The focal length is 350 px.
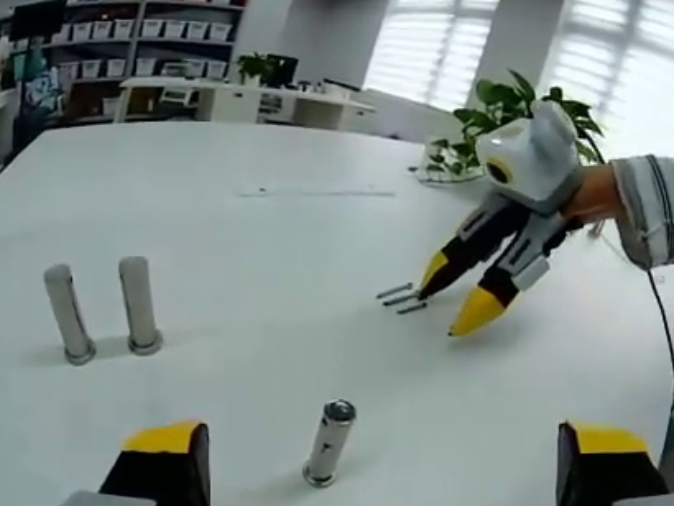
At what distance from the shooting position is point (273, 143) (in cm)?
80.8

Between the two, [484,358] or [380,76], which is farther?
[380,76]

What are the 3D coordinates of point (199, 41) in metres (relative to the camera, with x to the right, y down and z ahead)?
(-1.981, -2.941, 3.951)

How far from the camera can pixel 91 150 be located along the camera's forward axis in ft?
1.81

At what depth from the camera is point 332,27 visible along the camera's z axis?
4.63 meters

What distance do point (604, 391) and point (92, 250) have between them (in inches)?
20.83

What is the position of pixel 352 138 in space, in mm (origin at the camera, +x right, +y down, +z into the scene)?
(46, -379, 1116)

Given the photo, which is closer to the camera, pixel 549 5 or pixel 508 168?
pixel 508 168

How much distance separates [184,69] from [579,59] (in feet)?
14.97

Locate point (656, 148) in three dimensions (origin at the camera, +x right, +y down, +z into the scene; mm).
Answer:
(2051, -752, 1489)

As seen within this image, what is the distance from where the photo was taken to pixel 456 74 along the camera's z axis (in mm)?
2927

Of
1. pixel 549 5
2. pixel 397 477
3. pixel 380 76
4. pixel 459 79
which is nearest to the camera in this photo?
pixel 397 477

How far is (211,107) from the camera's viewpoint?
261.8 cm

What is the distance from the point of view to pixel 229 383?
0.20 m

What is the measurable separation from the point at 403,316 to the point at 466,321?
0.06m

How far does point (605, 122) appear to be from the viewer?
1788mm

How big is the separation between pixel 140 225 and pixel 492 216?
36.3 cm

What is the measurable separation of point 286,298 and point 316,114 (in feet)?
11.88

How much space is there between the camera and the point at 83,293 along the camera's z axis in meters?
0.23

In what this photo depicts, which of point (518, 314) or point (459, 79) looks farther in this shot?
point (459, 79)

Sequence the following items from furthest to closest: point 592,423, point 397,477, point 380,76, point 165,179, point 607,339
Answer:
point 380,76, point 165,179, point 607,339, point 592,423, point 397,477

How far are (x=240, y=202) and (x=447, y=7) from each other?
373.5cm

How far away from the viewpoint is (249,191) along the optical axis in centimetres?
49.4
